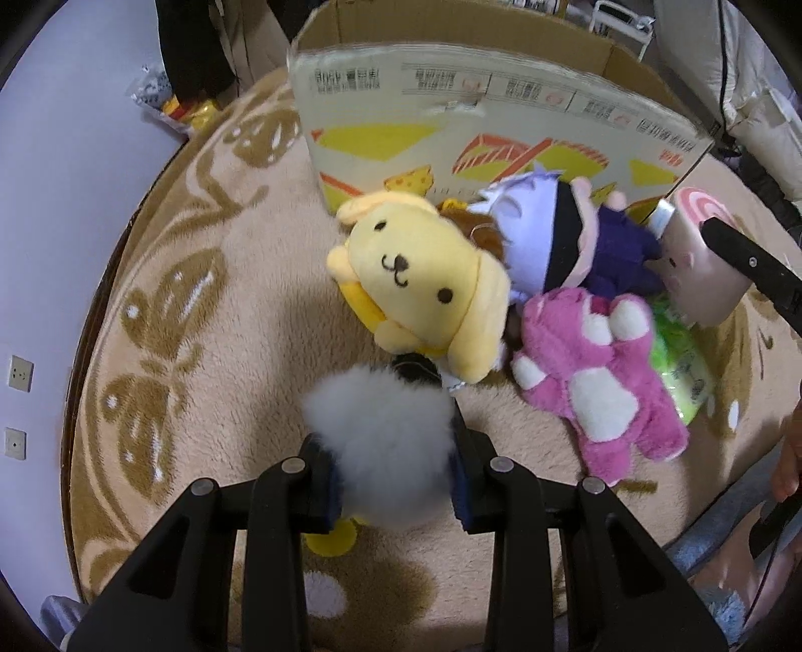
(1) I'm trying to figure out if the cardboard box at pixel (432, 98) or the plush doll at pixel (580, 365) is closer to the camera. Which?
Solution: cardboard box
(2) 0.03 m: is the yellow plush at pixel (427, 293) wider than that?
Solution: Yes
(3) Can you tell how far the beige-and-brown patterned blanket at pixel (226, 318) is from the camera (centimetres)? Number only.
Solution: 18
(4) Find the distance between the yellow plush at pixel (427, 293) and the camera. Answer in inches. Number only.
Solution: 5
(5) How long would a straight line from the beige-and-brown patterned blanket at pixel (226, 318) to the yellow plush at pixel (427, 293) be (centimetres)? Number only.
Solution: 13
